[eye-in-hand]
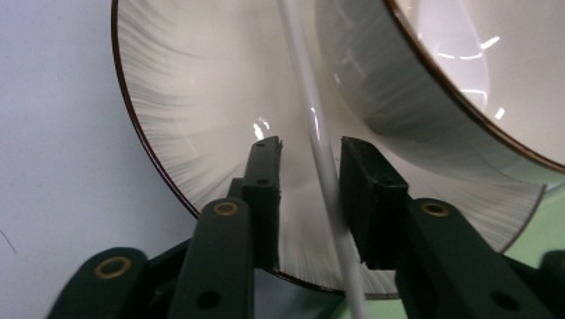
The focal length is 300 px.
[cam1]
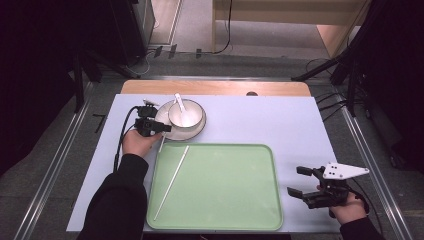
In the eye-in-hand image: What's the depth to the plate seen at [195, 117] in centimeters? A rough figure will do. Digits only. 11
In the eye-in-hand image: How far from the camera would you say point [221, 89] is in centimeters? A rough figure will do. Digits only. 12
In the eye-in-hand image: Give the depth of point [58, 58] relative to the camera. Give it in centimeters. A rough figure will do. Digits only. 11
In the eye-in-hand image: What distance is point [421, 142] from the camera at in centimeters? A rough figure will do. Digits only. 8
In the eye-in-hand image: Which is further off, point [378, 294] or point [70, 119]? point [70, 119]
